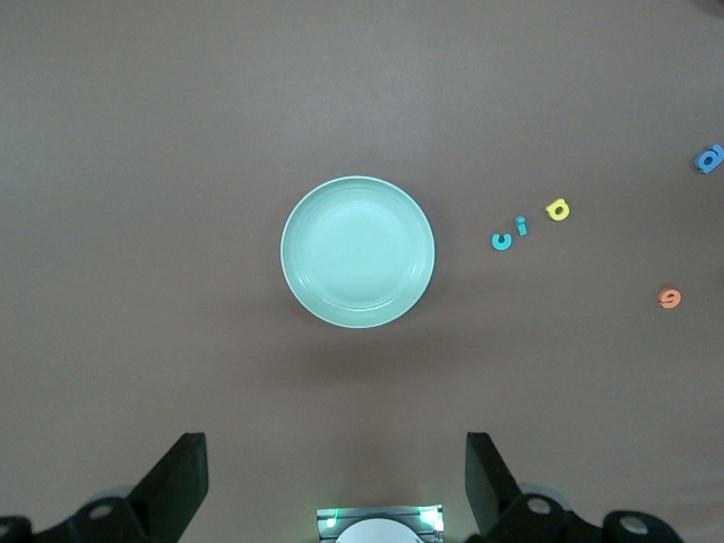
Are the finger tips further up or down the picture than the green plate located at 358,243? Down.
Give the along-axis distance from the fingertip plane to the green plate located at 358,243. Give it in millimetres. 425
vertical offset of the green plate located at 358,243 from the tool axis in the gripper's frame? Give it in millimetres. up 69
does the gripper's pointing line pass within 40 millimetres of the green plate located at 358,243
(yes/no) No.
